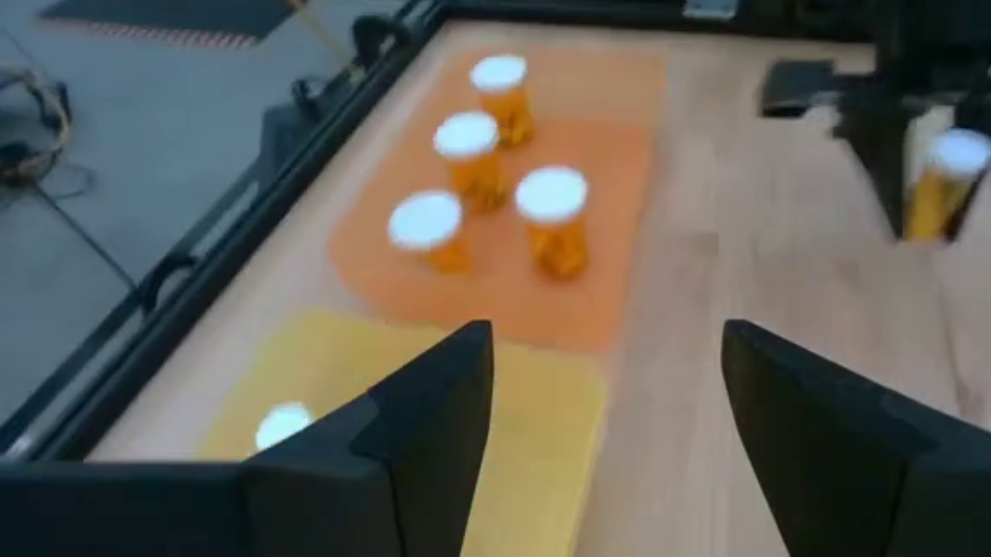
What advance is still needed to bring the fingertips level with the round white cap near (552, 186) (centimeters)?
25.5
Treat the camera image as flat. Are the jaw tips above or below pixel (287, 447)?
above
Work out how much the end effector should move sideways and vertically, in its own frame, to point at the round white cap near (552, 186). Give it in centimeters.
1.6 left; 2.9 down
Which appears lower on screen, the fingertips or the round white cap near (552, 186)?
the fingertips
